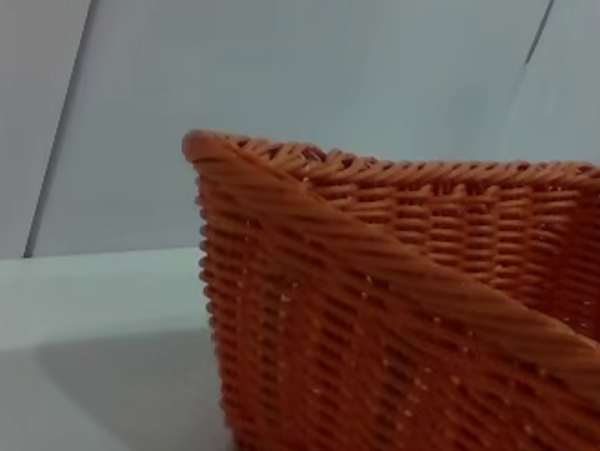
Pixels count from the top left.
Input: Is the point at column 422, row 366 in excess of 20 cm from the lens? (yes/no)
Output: yes
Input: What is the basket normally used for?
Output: It is normally used for holding or storing items.
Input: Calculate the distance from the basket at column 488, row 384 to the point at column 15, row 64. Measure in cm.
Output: approx. 23.2 cm
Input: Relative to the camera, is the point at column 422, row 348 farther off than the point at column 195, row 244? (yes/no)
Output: no
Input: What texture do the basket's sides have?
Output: They have a woven, wicker-like texture.
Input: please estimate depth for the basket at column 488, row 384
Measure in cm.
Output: approx. 26.7 cm
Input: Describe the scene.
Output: A reddish-orange wicker-style basket sits on a pale, smooth surface, with part of it running out of view. Behind it is a plain light grey backdrop with thin dark lines, and a soft shadow falls on the surface to the left.
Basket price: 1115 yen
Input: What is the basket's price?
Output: The basket's price is 1115 yen.
